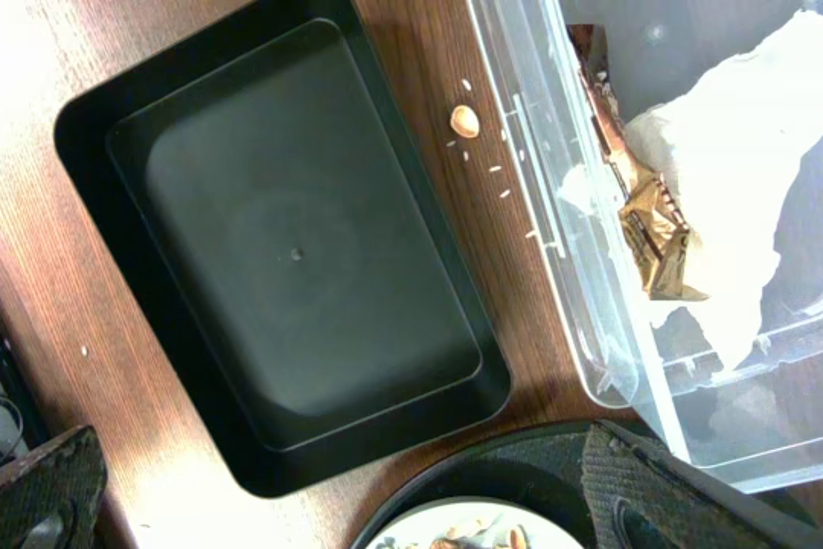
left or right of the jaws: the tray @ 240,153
Left, I think.
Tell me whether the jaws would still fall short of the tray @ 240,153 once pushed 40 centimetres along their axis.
no
